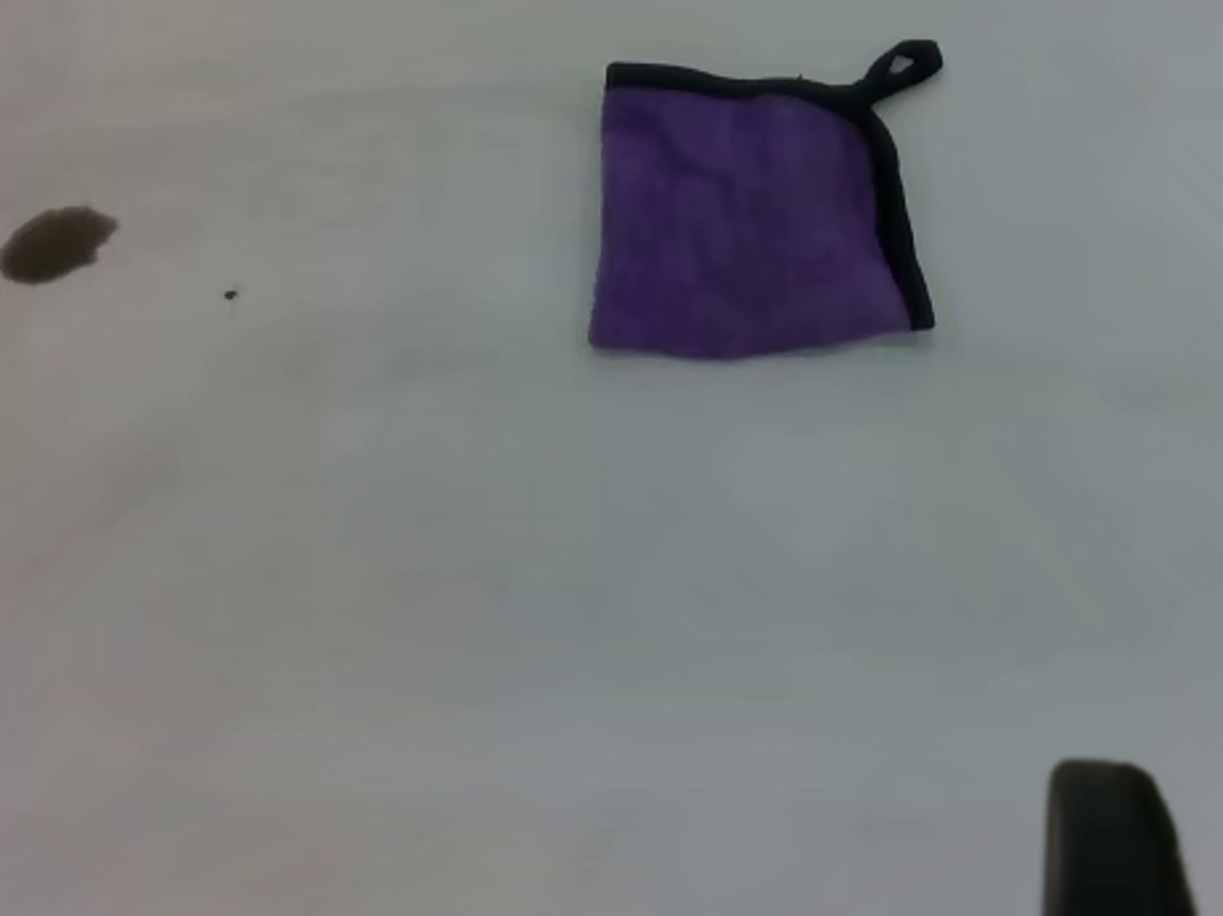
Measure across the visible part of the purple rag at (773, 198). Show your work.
Physical size ≈ 10.6 cm
Edge pixels: (605, 193), (904, 202)
Size in the image = √((904 − 605)² + (202 − 193)²) = 299 px
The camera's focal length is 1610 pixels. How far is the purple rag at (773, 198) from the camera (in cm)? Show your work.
Depth = focal length × physical size ÷ size in the image = 1610 × 10.6 ÷ 299 = 57.1 cm
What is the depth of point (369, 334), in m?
0.553
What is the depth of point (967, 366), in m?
0.550
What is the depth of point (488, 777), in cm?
47.9
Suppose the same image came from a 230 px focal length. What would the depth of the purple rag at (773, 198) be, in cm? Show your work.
Depth = focal length × physical size ÷ size in the image = 230 × 10.6 ÷ 299 = 8.2 cm
